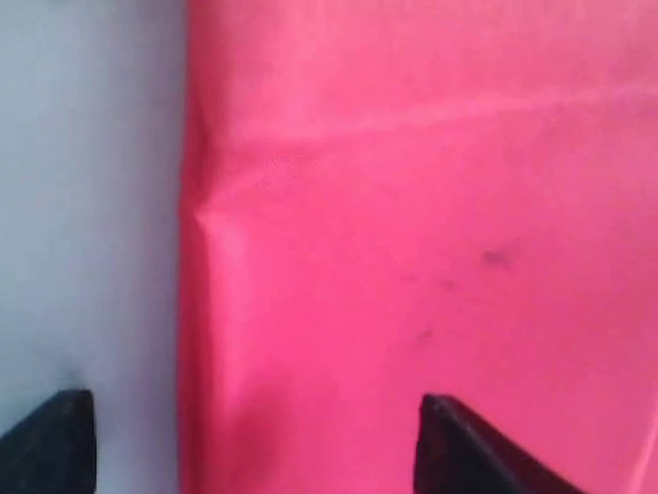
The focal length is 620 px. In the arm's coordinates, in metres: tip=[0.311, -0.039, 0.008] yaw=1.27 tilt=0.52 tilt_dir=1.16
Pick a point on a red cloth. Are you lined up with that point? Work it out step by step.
Red cloth: at (420, 199)
Spot straight below the gripper: (210, 377)
Gap right in the picture ≈ 0.059 m
Gap up in the picture ≈ 0.032 m
Picture right, in the arm's axes = (cos(yaw), sin(yaw)) = (cos(1.27), sin(1.27)) = (0.296, 0.955)
Picture up, in the arm's axes = (-sin(yaw), cos(yaw)) = (-0.955, 0.296)
Move = gap right × picture right + gap up × picture up = 0.059 × (0.296, 0.955) + 0.032 × (-0.955, 0.296) = (-0.013, 0.066) m
Goal = tip + move = (0.311, -0.039) + (-0.013, 0.066) = (0.298, 0.027) m
Distance to move = √((-0.013)² + 0.066²) = 0.067 m
Lined up (within 0.02 m)? 0.067 ≥ 0.02, so no
